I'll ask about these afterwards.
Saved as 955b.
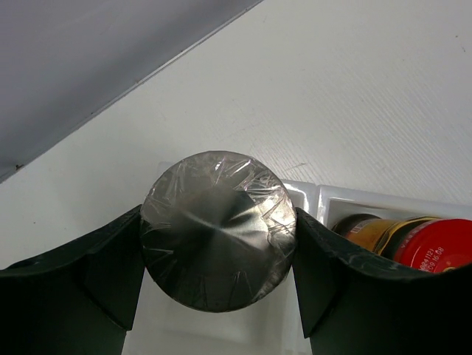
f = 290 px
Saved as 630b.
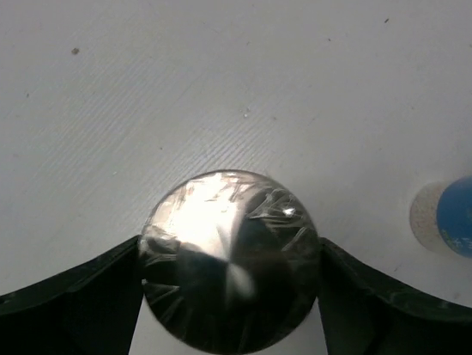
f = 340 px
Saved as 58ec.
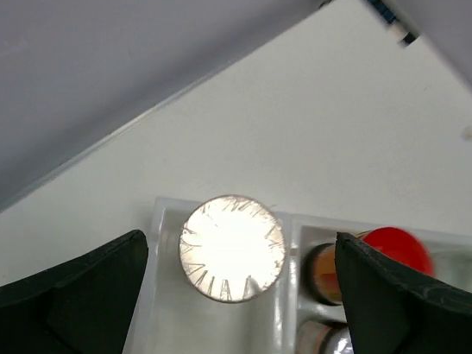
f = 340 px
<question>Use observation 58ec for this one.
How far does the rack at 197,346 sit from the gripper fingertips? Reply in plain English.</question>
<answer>The Euclidean distance from the gripper fingertips to the rack at 197,346 is 226 mm.</answer>
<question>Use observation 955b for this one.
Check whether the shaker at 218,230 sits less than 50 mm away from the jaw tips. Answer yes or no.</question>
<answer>Yes</answer>
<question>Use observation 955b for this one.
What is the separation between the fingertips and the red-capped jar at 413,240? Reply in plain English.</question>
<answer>The distance from the fingertips to the red-capped jar at 413,240 is 103 mm.</answer>
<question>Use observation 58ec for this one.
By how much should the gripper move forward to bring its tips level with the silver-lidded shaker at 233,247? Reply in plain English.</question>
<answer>The axial distance from the jaws to the silver-lidded shaker at 233,247 is 27 mm.</answer>
